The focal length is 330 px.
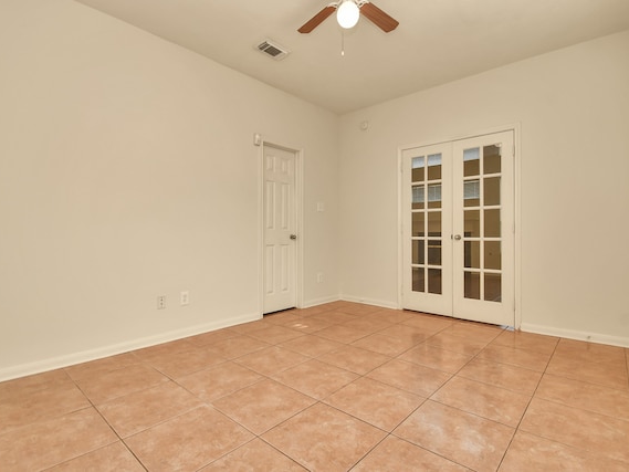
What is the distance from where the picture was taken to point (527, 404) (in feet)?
6.57

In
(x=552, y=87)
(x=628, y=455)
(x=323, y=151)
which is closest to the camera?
(x=628, y=455)

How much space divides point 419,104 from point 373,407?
146 inches

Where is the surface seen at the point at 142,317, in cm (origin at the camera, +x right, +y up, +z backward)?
(-154, -73, -290)

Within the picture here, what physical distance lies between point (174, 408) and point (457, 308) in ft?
10.8

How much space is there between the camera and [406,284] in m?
4.40

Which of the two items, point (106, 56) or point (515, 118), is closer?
point (106, 56)

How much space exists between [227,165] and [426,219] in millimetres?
2513

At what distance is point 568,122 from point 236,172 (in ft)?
11.1

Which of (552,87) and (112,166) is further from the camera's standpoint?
(552,87)

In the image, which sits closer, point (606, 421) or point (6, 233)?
point (606, 421)

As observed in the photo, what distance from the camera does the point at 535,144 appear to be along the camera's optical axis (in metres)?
3.49

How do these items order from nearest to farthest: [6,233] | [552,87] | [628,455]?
[628,455] → [6,233] → [552,87]

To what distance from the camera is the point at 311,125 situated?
15.2ft

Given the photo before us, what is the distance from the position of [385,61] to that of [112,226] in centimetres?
311

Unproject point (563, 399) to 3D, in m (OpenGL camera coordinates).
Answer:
(1.51, -0.99, -2.07)

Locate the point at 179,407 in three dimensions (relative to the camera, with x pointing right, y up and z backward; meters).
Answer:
(-0.79, -1.00, -1.89)

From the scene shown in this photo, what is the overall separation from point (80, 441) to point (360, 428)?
1.38 metres

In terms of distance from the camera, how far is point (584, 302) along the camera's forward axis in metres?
3.25

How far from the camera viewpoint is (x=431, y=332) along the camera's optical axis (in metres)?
3.46

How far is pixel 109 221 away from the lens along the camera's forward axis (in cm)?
271

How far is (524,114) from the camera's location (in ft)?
11.7

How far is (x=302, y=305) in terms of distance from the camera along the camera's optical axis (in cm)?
447
